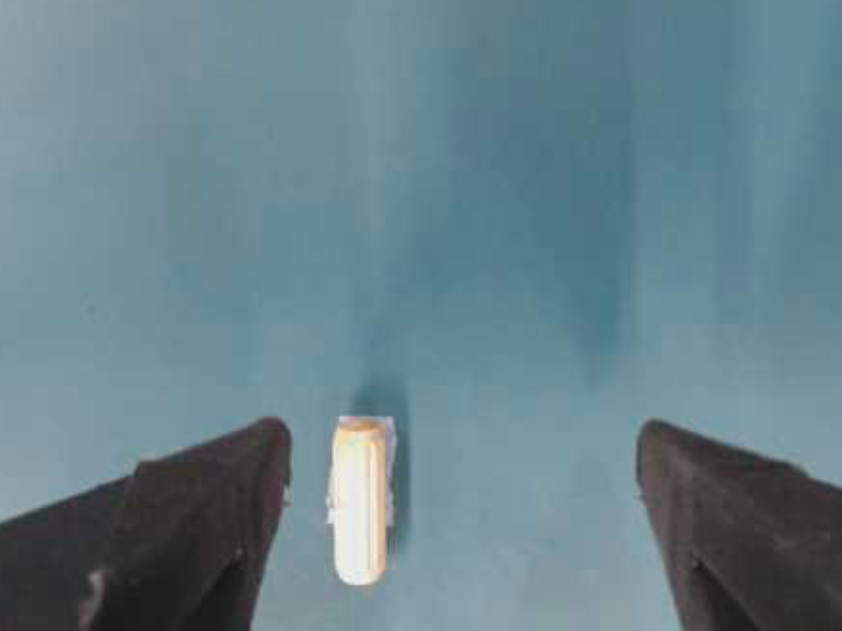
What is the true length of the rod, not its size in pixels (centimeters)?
2.4 cm
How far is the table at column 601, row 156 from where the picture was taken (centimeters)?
16.7 cm
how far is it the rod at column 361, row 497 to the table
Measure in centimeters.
5.7 cm
